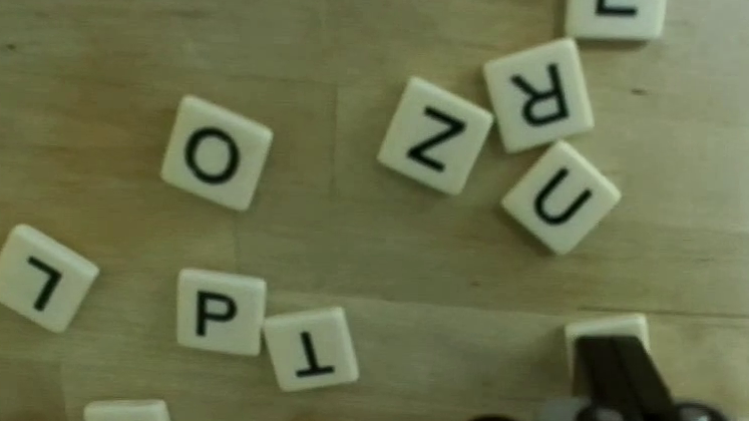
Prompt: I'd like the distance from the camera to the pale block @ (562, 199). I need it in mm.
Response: approximately 155 mm

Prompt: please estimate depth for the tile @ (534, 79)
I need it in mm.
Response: approximately 145 mm

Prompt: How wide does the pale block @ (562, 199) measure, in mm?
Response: approximately 18 mm

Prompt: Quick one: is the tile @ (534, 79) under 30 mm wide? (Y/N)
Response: Y

